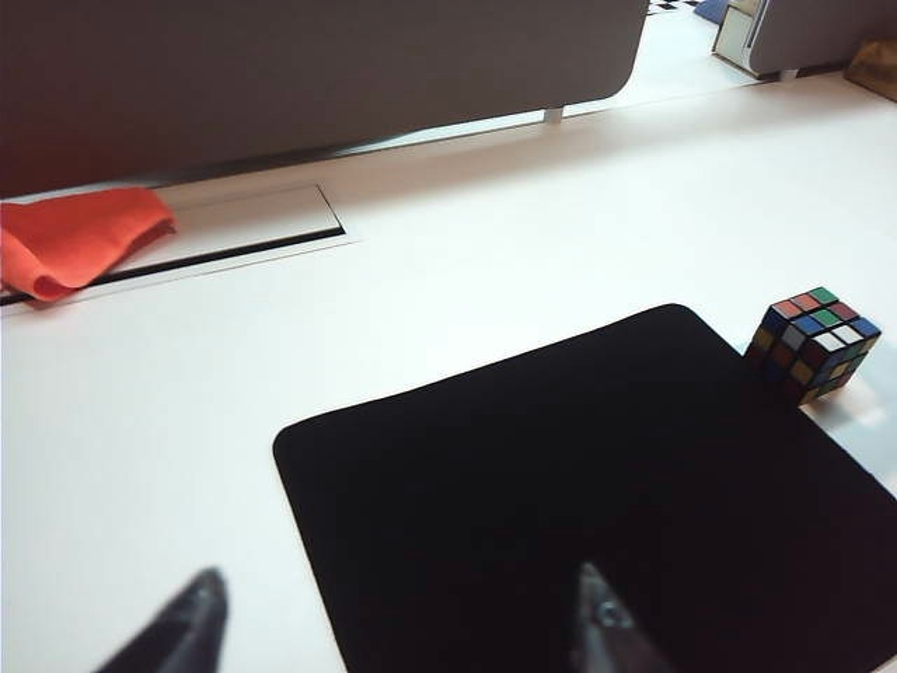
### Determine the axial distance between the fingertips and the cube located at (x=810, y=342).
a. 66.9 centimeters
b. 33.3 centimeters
b

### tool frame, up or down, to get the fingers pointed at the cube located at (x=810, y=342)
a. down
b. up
a

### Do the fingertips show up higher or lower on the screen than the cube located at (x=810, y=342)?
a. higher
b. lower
b

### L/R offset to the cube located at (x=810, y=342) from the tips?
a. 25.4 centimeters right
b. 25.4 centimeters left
a

